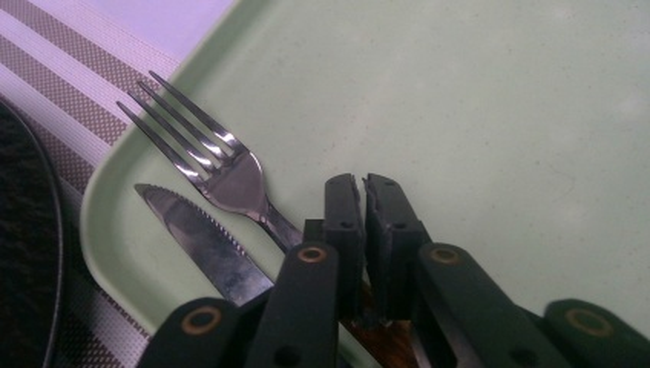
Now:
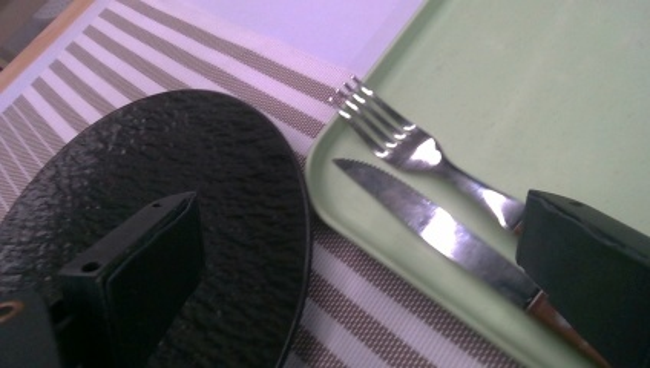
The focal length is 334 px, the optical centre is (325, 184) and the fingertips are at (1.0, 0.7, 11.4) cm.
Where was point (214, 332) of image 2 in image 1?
out of view
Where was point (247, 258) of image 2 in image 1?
out of view
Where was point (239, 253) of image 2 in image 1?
out of view
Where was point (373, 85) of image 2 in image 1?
[194, 78]
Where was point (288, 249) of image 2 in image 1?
[35, 330]
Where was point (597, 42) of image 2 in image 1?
[464, 41]
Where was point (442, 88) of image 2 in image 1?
[280, 91]
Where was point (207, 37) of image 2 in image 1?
out of view
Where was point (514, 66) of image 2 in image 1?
[367, 67]
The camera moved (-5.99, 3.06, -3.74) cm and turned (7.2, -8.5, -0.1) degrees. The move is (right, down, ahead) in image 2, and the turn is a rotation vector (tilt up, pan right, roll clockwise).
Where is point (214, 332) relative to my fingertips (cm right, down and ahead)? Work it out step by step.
Same point in image 1: out of view, so can't triangulate
Depth ~ 15.3 cm
Right of the camera ~ -5.2 cm
Down from the camera ~ 6.9 cm
From the fingertips = (right, down, depth) - fingertips = (-5.2, 6.9, 15.3) - (1.0, 0.7, 11.4) = (-6.2, 6.2, 3.9) cm
Is that point where the fingertips would close? no
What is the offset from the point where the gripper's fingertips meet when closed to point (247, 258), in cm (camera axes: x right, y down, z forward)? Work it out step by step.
Same point in image 1: out of view, so can't triangulate
Depth ~ 16.0 cm
Right of the camera = (x - centre x) * depth / focal length = (247 - 325) * 16.0 / 334 = -3.7 cm
Down from the camera = (y - centre y) * depth / focal length = (258 - 184) * 16.0 / 334 = 3.5 cm
From the fingertips = (right, down, depth) - fingertips = (-3.7, 3.5, 16.0) - (1.0, 0.7, 11.4) = (-4.7, 2.8, 4.6) cm
Is that point where the fingertips would close? no
